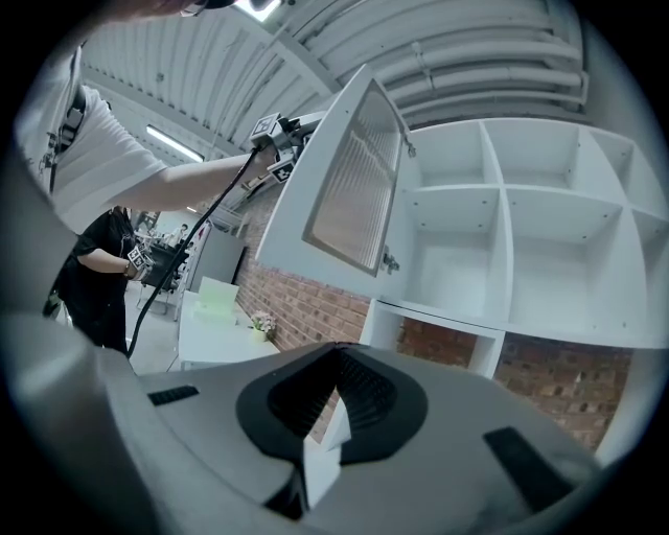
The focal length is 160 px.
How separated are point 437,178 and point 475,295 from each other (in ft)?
1.739

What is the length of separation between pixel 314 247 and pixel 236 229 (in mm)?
3246

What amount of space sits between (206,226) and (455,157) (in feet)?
7.907

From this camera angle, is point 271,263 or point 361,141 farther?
point 361,141

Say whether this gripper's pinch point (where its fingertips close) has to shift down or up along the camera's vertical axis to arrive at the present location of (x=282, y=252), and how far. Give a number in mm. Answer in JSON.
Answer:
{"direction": "up", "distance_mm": 69}

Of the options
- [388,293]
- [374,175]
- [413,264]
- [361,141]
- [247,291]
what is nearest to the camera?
[361,141]

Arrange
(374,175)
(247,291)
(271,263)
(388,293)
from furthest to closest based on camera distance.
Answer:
(247,291), (388,293), (374,175), (271,263)

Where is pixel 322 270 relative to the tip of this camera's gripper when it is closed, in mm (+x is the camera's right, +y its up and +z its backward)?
(-13, 46, -132)

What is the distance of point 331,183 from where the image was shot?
0.234 m

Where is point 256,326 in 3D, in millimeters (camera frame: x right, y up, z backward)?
(-559, -435, -1010)

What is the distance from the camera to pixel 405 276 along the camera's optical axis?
0.505 m

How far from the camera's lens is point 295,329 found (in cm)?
97.7

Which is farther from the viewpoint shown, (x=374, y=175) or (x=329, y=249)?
(x=374, y=175)

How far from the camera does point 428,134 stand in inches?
17.32

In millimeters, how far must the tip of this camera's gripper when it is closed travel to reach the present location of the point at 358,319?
669

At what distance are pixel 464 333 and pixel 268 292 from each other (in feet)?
4.522

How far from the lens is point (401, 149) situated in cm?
42.6

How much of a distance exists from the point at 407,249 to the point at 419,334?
33.9 centimetres

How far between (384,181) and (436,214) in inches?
9.51

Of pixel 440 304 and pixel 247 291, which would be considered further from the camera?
pixel 247 291

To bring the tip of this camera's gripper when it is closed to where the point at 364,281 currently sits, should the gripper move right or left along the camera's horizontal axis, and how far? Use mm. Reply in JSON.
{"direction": "right", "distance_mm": 67}

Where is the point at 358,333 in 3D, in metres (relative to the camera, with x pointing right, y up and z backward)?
(0.108, -0.326, -0.709)

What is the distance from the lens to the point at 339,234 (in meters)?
0.257

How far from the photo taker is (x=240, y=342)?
2.862 feet

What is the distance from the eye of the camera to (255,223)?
2158 millimetres

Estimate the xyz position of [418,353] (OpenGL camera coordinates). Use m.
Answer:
(0.321, -0.340, -0.519)

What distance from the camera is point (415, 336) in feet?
1.796
